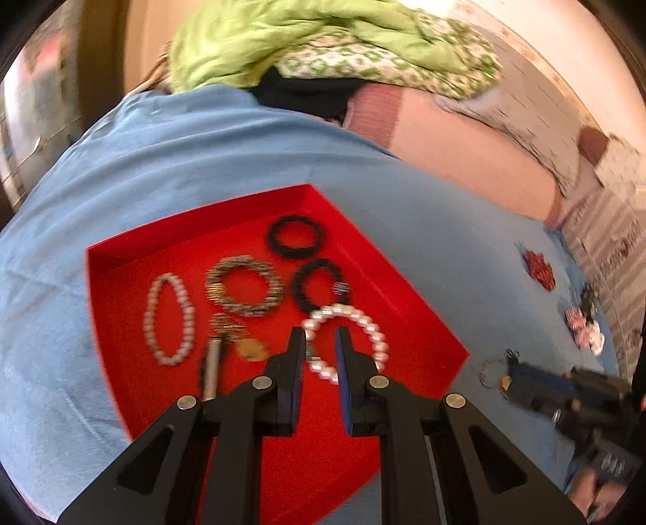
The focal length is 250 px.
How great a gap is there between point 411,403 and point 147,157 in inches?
14.92

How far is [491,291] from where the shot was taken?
29.7 centimetres

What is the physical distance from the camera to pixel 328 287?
223 millimetres

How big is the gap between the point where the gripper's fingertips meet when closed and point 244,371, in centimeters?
6.9

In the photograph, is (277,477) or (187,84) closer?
(277,477)

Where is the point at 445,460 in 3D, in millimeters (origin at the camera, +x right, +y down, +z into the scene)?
(38, 58, 51)

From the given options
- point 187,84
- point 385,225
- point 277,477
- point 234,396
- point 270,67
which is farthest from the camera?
point 270,67

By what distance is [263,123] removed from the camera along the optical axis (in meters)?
0.361

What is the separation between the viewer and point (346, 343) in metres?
0.105

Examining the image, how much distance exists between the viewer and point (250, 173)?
299 mm

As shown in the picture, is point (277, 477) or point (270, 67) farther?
point (270, 67)

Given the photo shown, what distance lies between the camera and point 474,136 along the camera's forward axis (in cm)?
48.0

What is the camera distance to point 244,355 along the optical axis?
15.5cm

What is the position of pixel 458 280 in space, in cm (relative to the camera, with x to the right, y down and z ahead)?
(17.9, 1.3, 29.0)

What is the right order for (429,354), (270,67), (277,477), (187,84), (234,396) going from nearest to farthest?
(234,396)
(277,477)
(429,354)
(187,84)
(270,67)

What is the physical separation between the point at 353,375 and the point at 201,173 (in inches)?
11.26

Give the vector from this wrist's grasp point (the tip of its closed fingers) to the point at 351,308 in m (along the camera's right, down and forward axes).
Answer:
(0.025, -0.003, 0.068)

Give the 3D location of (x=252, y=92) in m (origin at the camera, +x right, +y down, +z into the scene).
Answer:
(-0.154, -0.400, 0.438)

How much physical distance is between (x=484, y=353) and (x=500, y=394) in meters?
0.055

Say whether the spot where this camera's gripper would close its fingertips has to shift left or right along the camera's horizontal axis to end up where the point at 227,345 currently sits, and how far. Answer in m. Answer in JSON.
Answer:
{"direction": "left", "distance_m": 0.067}

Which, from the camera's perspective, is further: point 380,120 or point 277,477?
point 380,120

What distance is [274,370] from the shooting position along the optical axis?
8.9cm

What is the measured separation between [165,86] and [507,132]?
90.5cm

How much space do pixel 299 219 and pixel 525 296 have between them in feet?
1.284

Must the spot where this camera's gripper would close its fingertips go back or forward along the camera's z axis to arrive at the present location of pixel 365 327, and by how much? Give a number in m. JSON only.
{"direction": "forward", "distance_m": 0.071}

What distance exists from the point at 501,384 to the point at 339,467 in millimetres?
205

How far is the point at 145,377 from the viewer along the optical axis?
4.99 inches
